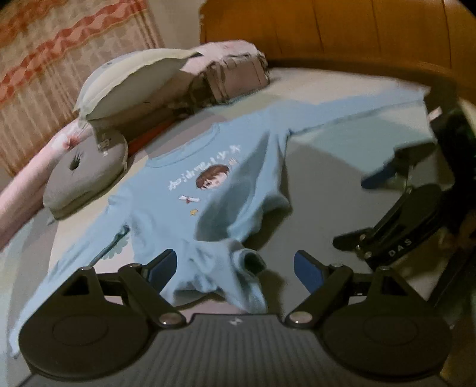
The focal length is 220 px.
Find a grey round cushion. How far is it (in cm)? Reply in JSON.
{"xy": [86, 176], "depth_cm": 49.3}
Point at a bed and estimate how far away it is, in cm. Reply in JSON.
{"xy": [321, 166], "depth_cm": 32.0}
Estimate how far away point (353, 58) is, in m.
0.582
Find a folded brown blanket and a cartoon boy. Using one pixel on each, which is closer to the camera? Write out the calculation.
Folded brown blanket: pixel (235, 74), depth ≈ 68.7 cm
Cartoon boy: pixel (213, 177), depth ≈ 38.6 cm
Depths: 38.6 < 68.7
Closer: cartoon boy
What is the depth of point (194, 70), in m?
0.744
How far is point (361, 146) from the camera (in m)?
0.323
